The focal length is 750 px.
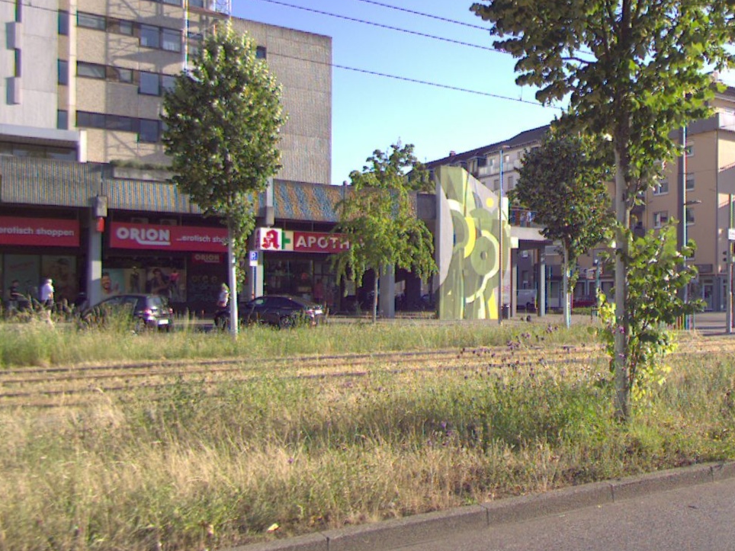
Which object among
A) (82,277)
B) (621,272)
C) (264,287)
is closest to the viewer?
(621,272)

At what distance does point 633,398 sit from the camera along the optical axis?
6904 millimetres

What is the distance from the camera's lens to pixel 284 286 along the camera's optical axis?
5229 cm

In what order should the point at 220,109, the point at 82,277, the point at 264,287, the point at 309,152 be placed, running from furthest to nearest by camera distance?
the point at 309,152, the point at 264,287, the point at 82,277, the point at 220,109

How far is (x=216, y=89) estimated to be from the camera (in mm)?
18106

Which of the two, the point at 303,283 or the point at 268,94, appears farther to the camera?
the point at 303,283

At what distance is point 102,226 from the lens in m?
41.1

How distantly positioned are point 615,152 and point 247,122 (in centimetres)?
1193

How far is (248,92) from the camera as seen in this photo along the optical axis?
17922 mm

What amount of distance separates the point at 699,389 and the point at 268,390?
4.68m

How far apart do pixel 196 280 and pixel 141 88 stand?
12588 millimetres

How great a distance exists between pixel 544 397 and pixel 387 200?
28773 millimetres

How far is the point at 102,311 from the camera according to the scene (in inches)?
658

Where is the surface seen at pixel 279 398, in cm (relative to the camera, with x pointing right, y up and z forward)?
(-86, -121, 791)

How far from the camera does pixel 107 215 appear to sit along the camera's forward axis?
35.8 meters

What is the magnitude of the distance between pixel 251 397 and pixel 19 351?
8.40 metres

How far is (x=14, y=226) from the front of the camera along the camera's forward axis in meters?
34.3

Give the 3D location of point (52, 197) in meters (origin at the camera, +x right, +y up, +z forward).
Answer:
(-12.69, 3.09, 33.51)

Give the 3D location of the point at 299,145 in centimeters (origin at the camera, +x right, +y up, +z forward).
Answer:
(-508, 968, 6000)

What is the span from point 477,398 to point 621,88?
3347mm

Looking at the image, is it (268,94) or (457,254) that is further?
(457,254)

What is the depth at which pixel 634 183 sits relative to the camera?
22.7ft

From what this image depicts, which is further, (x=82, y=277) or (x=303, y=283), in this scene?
(x=303, y=283)
